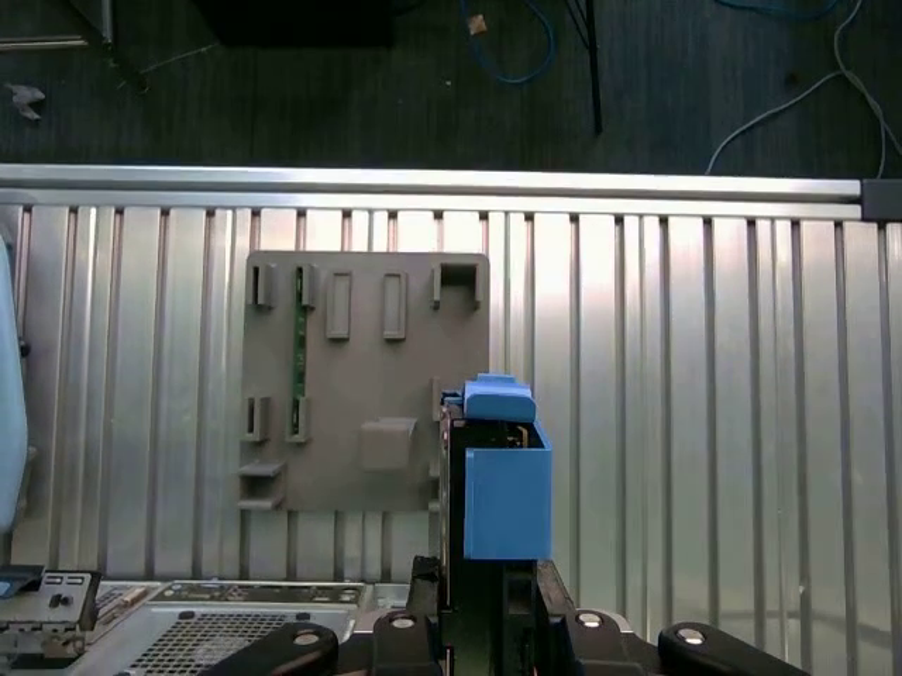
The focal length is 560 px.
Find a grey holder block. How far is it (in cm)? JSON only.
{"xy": [386, 437], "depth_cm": 32.8}
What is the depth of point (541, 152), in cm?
133.2
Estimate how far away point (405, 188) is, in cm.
48.9
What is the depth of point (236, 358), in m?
0.470
